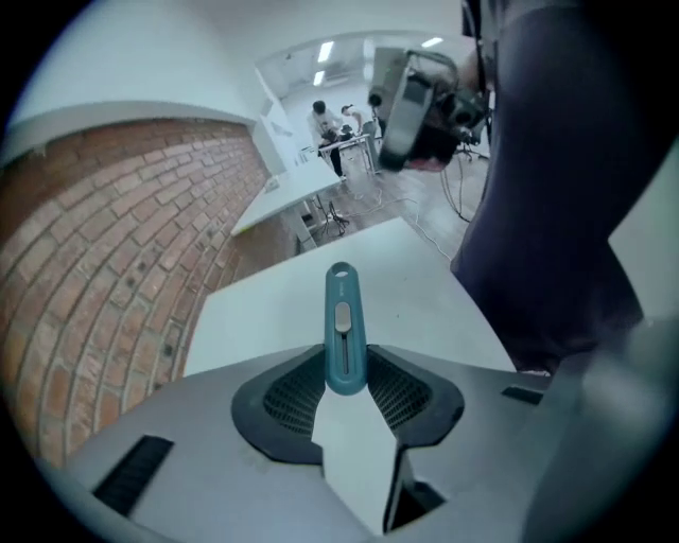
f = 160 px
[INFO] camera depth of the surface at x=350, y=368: 0.098 m
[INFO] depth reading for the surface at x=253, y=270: 0.813 m
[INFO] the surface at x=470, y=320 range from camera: 0.165 m
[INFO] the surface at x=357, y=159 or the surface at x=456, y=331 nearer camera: The surface at x=456, y=331
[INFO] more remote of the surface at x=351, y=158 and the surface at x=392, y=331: The surface at x=351, y=158
